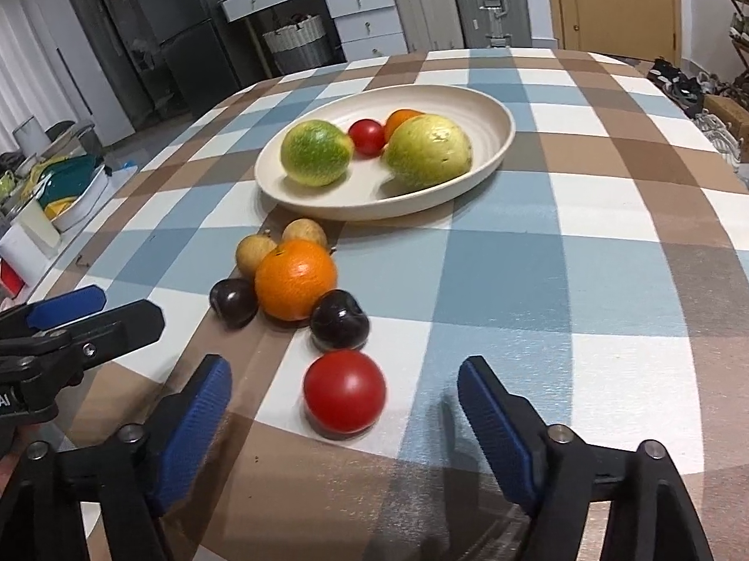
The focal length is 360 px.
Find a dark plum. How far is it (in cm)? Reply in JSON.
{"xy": [233, 298], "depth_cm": 19.9}
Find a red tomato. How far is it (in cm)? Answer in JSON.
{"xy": [344, 386], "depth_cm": 13.6}
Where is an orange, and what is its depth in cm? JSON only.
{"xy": [295, 274], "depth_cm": 18.2}
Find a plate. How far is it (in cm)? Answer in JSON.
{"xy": [363, 181], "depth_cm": 27.7}
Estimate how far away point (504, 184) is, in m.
0.236
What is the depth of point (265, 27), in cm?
205.0
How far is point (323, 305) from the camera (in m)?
0.173
